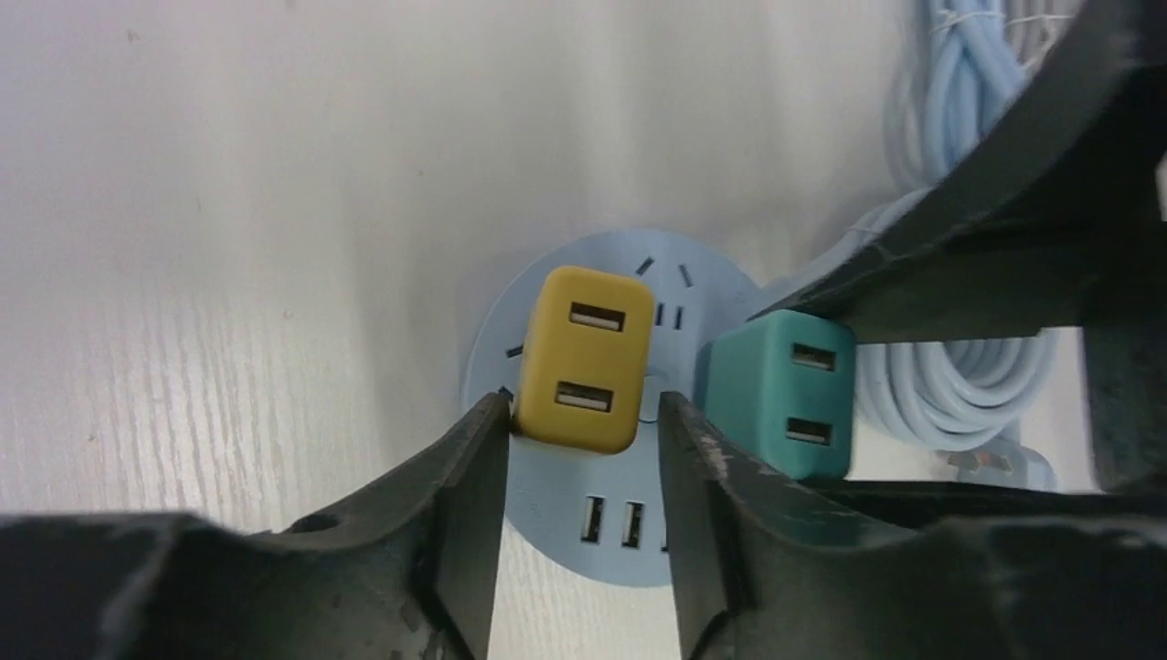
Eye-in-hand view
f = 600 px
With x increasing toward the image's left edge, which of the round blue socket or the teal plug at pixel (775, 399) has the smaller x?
the teal plug
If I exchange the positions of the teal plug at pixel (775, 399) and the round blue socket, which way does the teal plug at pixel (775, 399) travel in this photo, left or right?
left
